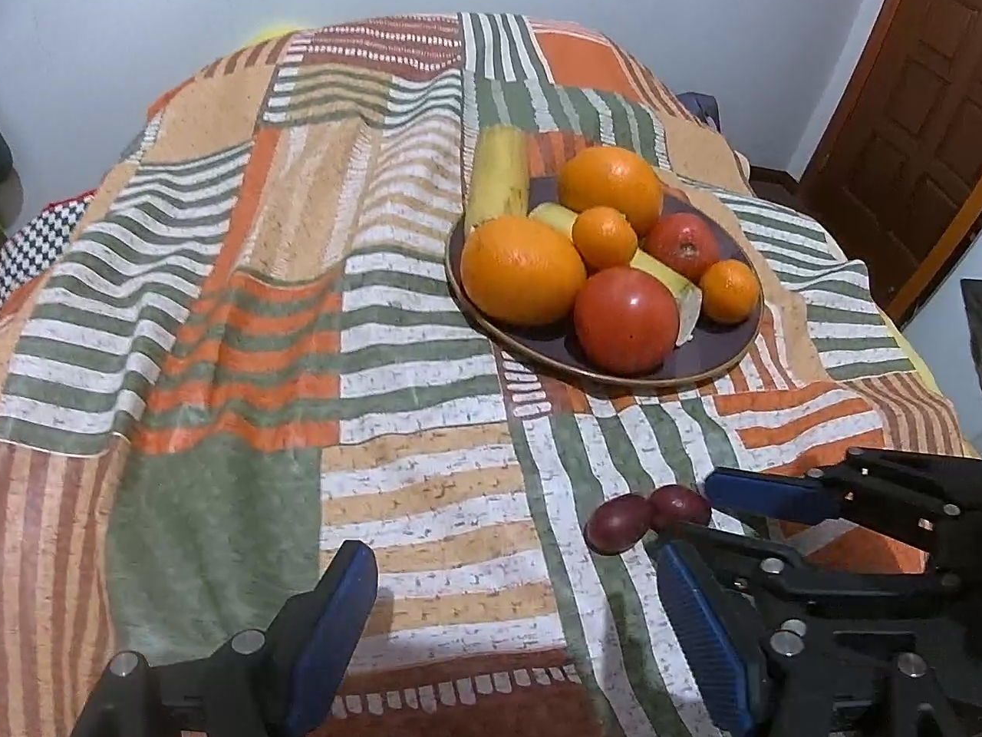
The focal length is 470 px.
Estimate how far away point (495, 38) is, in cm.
43.9
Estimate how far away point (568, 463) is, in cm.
19.6
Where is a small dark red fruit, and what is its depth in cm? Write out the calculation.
Position in the image: (617, 523)
Edge pixels: (586, 540), (651, 508)
Apparent span = sqrt((651 - 586)^2 + (540 - 508)^2) = 72 px
True span: about 2.8 cm
Distance = focal length * true span / apparent span = 470 * 2.8 / 72 = 18.3 cm
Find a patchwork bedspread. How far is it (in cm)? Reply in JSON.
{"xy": [247, 375], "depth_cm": 20.4}
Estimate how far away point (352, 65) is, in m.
0.345
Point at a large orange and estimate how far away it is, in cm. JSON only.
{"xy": [524, 274], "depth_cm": 20.7}
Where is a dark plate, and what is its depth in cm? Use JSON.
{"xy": [716, 346], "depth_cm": 24.0}
